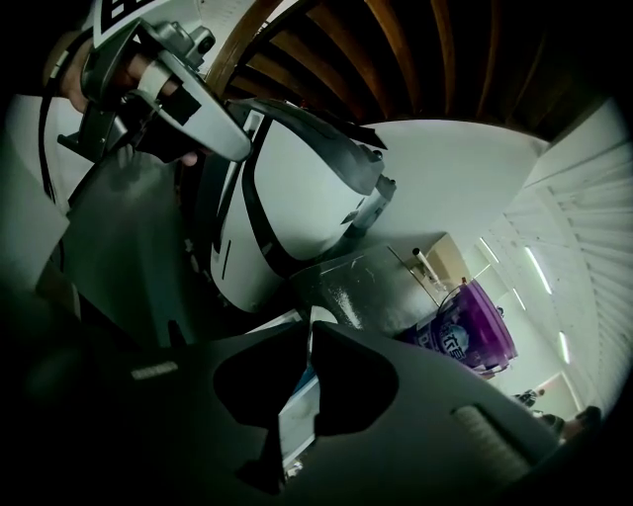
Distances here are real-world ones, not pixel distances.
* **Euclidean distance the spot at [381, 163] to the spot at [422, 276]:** 58.9 centimeters
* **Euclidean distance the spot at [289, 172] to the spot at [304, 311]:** 32.5 centimeters
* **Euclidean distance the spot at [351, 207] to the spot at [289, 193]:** 21.0 centimeters
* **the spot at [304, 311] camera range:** 19.7 centimeters
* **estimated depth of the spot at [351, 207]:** 47.1 centimeters
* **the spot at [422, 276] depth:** 66.2 centimeters
